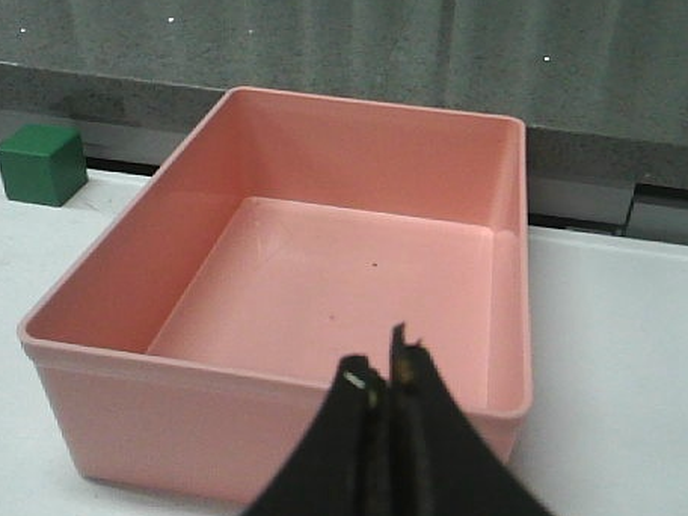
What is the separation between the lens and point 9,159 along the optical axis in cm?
61.6

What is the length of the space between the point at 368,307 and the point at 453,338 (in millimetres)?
65

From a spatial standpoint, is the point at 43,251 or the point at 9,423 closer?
the point at 9,423

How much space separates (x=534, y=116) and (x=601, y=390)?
0.234 meters

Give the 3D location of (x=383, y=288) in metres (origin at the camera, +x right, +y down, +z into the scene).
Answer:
(0.030, 0.023, 0.549)

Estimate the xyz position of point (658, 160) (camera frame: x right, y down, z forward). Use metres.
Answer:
(0.249, -0.077, 0.579)

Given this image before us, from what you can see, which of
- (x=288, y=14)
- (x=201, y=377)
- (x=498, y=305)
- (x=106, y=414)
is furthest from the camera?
(x=288, y=14)

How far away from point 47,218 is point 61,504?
28.7 centimetres

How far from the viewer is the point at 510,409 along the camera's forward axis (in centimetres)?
35.7

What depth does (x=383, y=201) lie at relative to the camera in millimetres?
627

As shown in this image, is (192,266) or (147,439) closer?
(147,439)

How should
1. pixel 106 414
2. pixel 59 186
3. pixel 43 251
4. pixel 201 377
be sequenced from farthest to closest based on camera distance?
pixel 59 186 → pixel 43 251 → pixel 106 414 → pixel 201 377

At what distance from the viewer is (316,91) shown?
2.055 ft

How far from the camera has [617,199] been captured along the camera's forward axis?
0.614 metres

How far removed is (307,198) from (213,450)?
0.304 metres

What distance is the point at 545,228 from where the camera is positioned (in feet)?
2.062

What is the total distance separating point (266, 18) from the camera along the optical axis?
2.562 ft

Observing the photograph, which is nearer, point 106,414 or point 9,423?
point 106,414

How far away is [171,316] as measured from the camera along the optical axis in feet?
1.695

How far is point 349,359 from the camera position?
0.112 metres

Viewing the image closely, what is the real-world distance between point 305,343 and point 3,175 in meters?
0.312

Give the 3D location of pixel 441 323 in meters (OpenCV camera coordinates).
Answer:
(0.068, 0.046, 0.520)

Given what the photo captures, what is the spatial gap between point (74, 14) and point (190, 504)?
1.815 feet
